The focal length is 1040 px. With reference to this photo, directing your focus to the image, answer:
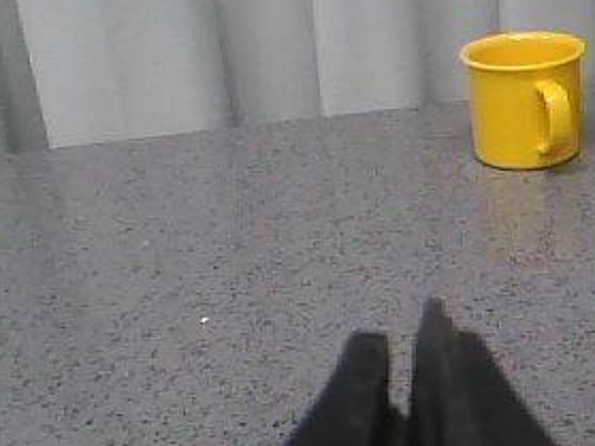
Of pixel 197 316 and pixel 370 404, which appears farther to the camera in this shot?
pixel 197 316

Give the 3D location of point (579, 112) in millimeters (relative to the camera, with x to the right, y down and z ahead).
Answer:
(170, -67, 615)

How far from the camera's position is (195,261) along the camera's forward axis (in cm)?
57.4

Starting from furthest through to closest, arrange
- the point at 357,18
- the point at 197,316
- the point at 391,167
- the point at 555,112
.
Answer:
1. the point at 357,18
2. the point at 391,167
3. the point at 555,112
4. the point at 197,316

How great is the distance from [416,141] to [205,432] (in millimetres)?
324

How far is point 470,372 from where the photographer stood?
0.10 meters

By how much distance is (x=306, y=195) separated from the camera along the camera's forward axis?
2.092 feet

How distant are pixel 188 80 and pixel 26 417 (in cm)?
35.4

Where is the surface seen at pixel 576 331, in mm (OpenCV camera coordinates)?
(123, 48, 453)

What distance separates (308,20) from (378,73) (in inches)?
2.51

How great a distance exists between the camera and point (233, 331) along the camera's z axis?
49.8 centimetres

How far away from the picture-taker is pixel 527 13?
28.93 inches

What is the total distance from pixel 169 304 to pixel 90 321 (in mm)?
38

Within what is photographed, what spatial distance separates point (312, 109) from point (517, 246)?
283mm

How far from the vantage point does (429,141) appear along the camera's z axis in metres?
0.69

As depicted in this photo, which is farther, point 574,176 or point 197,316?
point 574,176

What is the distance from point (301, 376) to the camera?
0.45 meters

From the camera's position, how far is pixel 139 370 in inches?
18.84

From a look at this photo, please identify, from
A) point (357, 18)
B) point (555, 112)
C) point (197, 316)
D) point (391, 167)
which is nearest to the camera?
point (197, 316)

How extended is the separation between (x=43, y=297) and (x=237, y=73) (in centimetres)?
27.6

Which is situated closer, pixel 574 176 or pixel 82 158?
pixel 574 176

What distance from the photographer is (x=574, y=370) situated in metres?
0.43

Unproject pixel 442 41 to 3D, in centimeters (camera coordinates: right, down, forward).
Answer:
(10.7, -13.4, 76.3)
